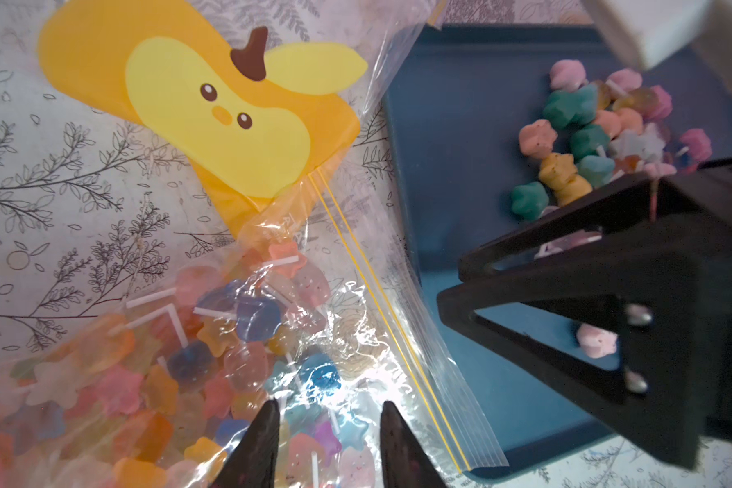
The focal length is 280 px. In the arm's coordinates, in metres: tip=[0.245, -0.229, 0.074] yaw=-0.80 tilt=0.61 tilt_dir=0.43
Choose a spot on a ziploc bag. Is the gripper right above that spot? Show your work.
Ziploc bag: at (293, 320)
Going straight down, the gripper lands at: (309, 365)
Gap right in the picture ≈ -0.009 m
Gap up in the picture ≈ 0.023 m
Picture right, in the arm's axes = (cos(yaw), sin(yaw)) = (cos(-0.80), sin(-0.80)) = (0.697, -0.717)
Picture up, in the arm's axes = (-sin(yaw), cos(yaw)) = (0.717, 0.697)
Move = gap right × picture right + gap up × picture up = -0.009 × (0.697, -0.717) + 0.023 × (0.717, 0.697) = (0.010, 0.022) m
Goal = tip + move = (0.245, -0.229) + (0.010, 0.022) = (0.255, -0.207) m
Distance to move = √(0.010² + 0.022²) = 0.024 m
Lined up (within 0.02 m)? 0.024 ≥ 0.02, so no
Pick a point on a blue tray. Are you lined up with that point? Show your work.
Blue tray: at (468, 89)
Going straight down, the gripper lands at: (309, 365)
Gap right in the picture ≈ 0.108 m
Gap up in the picture ≈ 0.164 m
Picture right, in the arm's axes = (cos(yaw), sin(yaw)) = (cos(-0.80), sin(-0.80)) = (0.697, -0.717)
Picture up, in the arm's axes = (-sin(yaw), cos(yaw)) = (0.717, 0.697)
Move = gap right × picture right + gap up × picture up = 0.108 × (0.697, -0.717) + 0.164 × (0.717, 0.697) = (0.193, 0.037) m
Goal = tip + move = (0.245, -0.229) + (0.193, 0.037) = (0.438, -0.192) m
Distance to move = √(0.193² + 0.037²) = 0.197 m
Lined up (within 0.02 m)? 0.197 ≥ 0.02, so no
